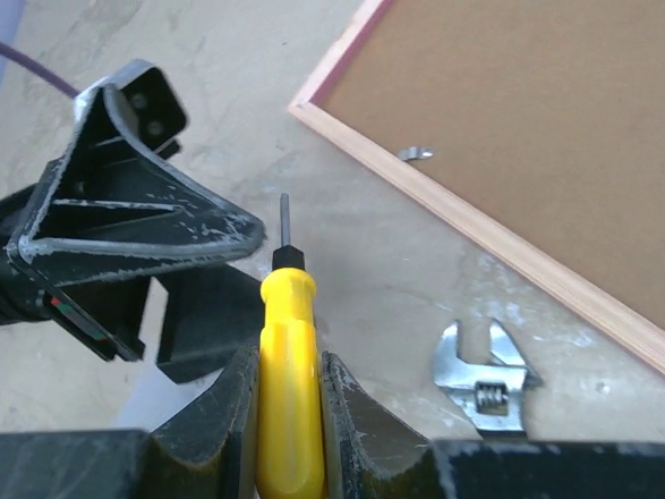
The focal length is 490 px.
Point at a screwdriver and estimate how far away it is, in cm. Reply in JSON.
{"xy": [289, 475], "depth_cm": 10.4}
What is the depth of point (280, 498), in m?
0.102
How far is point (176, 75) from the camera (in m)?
0.489
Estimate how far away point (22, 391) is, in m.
0.510
